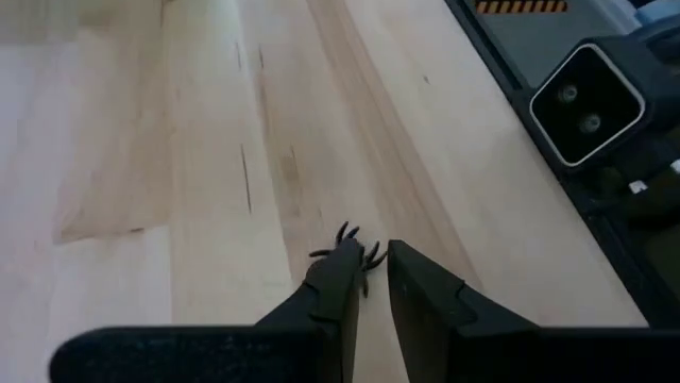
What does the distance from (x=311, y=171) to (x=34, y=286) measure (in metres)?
0.117

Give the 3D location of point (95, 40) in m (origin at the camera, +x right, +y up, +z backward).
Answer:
(-0.139, 0.086, -0.190)

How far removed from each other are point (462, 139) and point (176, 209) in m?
0.144

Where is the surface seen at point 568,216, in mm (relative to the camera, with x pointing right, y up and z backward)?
(110, -11, -167)

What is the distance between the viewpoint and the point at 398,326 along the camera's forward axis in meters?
0.093

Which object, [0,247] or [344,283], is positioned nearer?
[344,283]

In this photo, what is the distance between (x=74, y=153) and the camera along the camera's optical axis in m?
0.156

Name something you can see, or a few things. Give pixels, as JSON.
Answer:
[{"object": "spider", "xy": [367, 264]}]

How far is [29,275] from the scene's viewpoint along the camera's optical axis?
130mm

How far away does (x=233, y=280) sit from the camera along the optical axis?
0.137 metres

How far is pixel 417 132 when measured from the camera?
0.598 feet

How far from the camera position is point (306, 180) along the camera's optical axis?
16.2 cm

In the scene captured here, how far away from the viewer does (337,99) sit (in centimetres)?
18.8

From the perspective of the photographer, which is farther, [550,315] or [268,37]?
[268,37]

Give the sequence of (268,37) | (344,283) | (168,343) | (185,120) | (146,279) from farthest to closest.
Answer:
(268,37) → (185,120) → (146,279) → (344,283) → (168,343)

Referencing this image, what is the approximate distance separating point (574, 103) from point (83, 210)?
222 mm

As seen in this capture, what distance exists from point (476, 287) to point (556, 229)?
0.053 metres

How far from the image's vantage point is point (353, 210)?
6.18 inches
